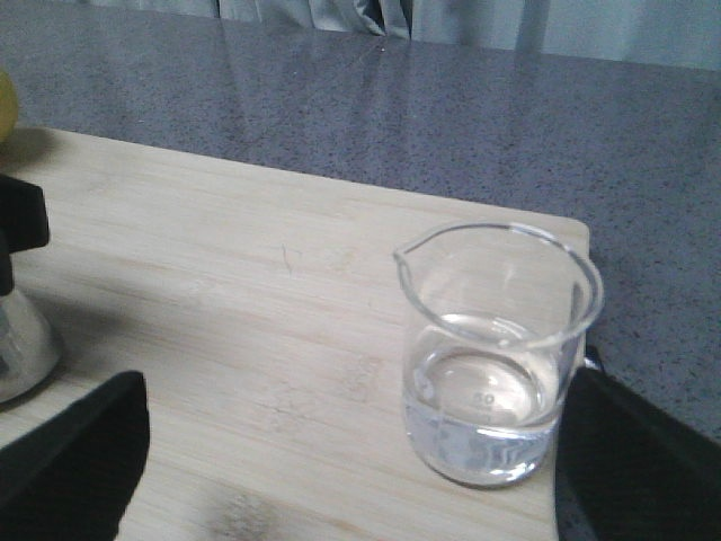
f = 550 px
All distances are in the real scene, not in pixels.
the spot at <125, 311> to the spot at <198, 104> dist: 26.4 centimeters
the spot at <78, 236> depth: 25.5 centimeters
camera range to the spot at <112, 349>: 19.7 centimeters
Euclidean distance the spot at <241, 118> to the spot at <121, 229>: 17.7 centimeters
